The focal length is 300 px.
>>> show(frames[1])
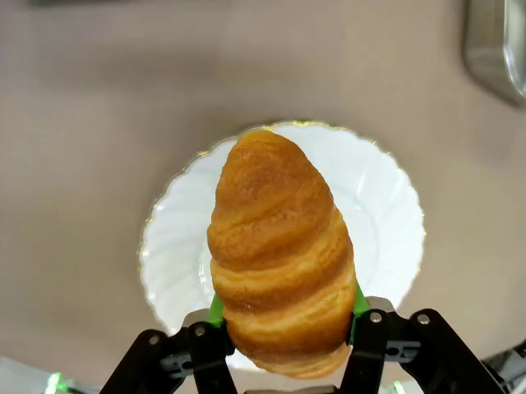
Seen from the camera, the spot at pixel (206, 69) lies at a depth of 16.7 centimeters.
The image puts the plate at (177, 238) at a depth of 19.7 centimeters.
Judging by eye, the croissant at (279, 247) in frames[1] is 9.4 centimeters from the camera.
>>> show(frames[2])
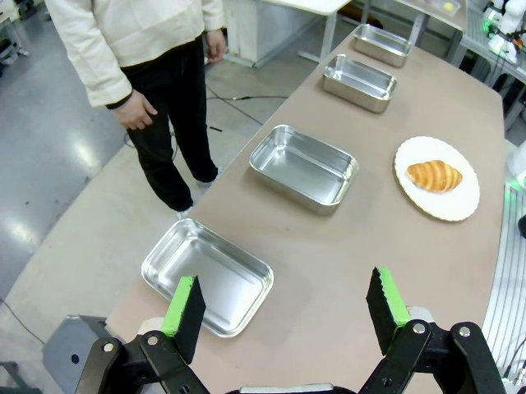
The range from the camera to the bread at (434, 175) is 54.6 centimeters.
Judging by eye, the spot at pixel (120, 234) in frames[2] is 150.2 centimeters from the camera.
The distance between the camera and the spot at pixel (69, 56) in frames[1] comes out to 14.7 centimeters.
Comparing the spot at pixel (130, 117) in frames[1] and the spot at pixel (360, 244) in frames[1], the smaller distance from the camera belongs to the spot at pixel (130, 117) in frames[1].
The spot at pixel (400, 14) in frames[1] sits 16.4 centimeters from the camera.
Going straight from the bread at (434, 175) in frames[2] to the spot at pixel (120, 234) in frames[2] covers 150.0 centimeters.
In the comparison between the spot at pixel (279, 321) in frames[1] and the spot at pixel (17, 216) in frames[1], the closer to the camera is the spot at pixel (279, 321) in frames[1].
